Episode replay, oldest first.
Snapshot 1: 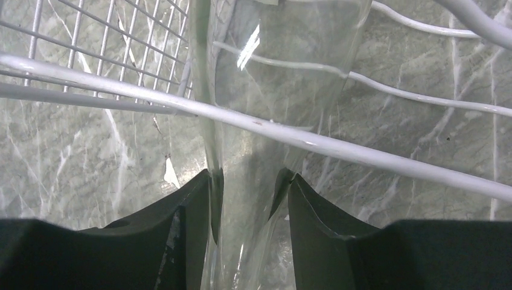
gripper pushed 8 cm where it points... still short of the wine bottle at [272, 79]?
No
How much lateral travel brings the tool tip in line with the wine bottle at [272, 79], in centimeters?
Right 1.3 cm
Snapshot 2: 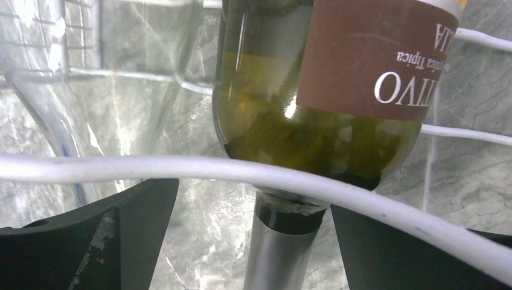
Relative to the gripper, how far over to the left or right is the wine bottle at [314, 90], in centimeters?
Right 1.9 cm
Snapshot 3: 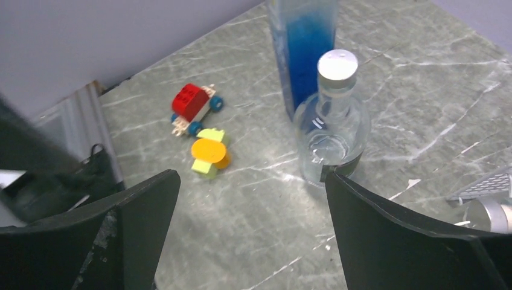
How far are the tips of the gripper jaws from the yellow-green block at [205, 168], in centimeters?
Approximately 29.6 cm
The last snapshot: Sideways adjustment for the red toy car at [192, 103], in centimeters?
Left 11.5 cm
